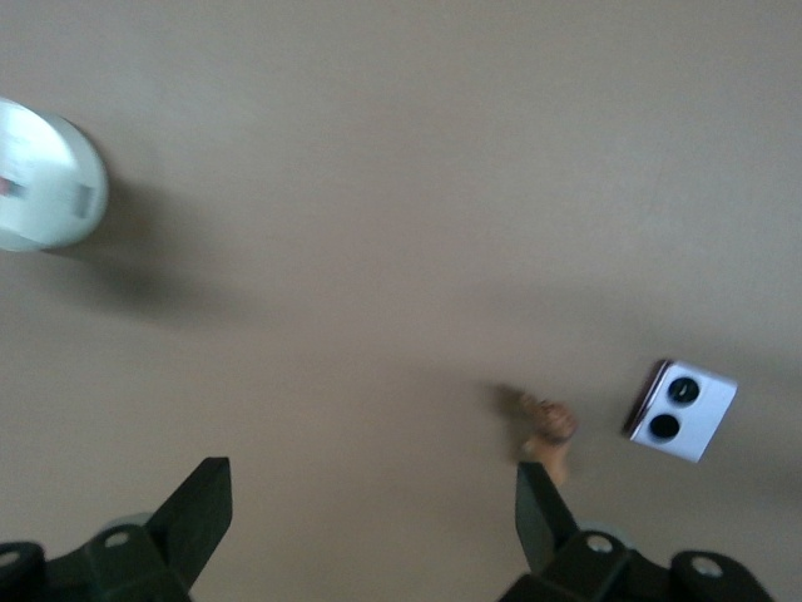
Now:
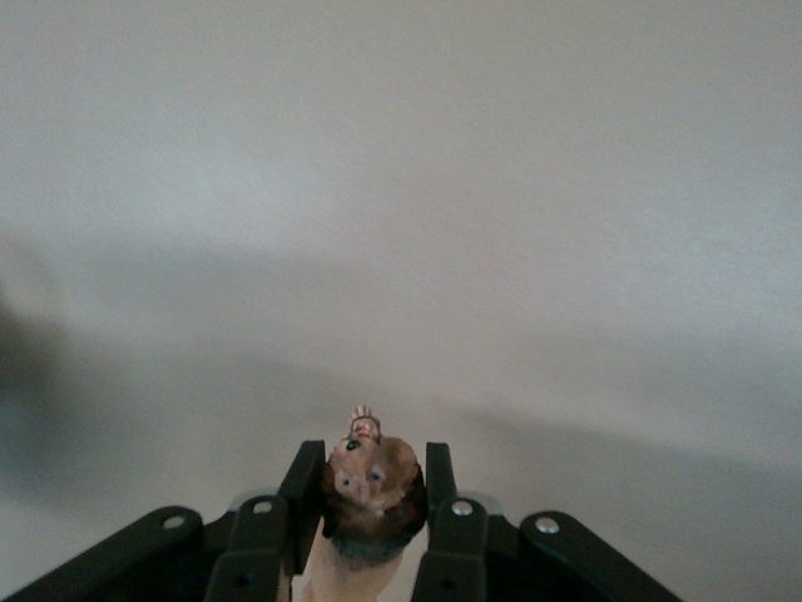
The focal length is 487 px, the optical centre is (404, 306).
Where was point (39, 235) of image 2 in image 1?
[142, 118]
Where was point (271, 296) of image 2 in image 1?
[321, 170]
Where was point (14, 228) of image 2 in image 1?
[121, 112]
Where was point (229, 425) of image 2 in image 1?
[290, 258]
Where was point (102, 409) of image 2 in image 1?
[195, 247]
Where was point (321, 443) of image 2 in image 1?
on the gripper
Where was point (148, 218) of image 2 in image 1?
[230, 111]
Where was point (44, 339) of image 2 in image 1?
[148, 196]
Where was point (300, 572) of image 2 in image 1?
on the gripper
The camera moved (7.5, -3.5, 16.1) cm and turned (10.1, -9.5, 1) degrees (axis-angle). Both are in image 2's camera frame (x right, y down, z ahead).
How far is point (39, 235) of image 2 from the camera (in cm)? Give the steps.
Same point in image 1: (142, 118)
Lens distortion: small
Without the rotation = (142, 118) rotated by (-10.1, 9.5, -1) degrees = (246, 224)
Parallax in x = 246 - 39 = 207 px
Pixels from centre = 246 - 404 = -158 px
Depth = (focal length * move right - pixels from centre * move ahead) / parallax = (487 * 7.5 - (-158) * 16.1) / 207 = (3652.5 - (-2543.8)) / 207 = 6196.3 / 207 = 29.9 cm
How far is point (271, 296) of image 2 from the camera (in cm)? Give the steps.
Same point in image 1: (321, 170)
Lens distortion: small
Without the rotation = (321, 170) rotated by (-10.1, 9.5, -1) degrees = (403, 261)
Parallax in x = 403 - 271 = 132 px
Pixels from centre = 403 - 404 = -1 px
Depth = (focal length * move right - pixels from centre * move ahead) / parallax = (487 * 7.5 - (-1) * 16.1) / 132 = (3652.5 - (-16.1)) / 132 = 3668.6 / 132 = 27.8 cm
